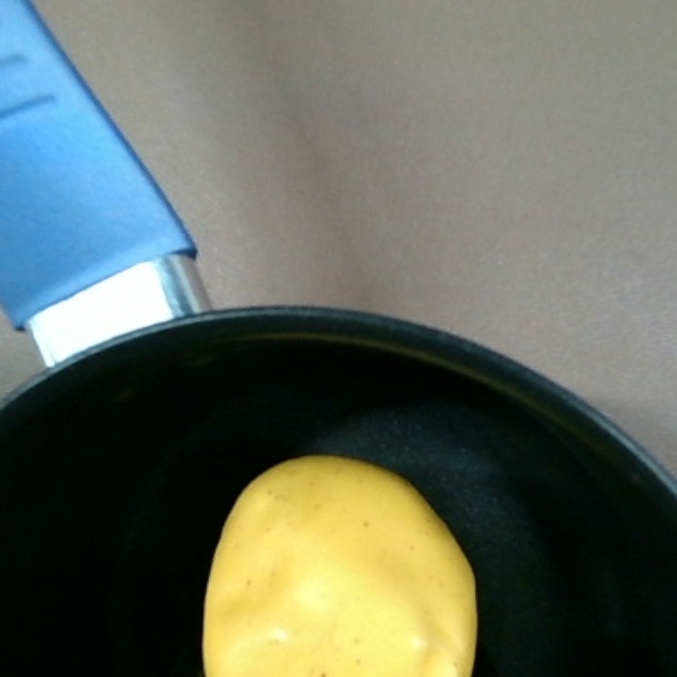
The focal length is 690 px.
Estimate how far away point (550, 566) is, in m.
0.182
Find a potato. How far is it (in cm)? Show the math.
Position in the image: (336, 619)
Edge pixels: (204, 652), (474, 652)
Size in pixels = 474 - 204 = 270 px
Physical size ≈ 5.1 cm
Distance = focal length × physical size / size in pixels = 690 × 5.1 / 270 = 13.0 cm
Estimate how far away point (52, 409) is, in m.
0.120
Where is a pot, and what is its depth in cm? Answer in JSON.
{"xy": [607, 531], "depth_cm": 17.2}
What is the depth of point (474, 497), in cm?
18.5
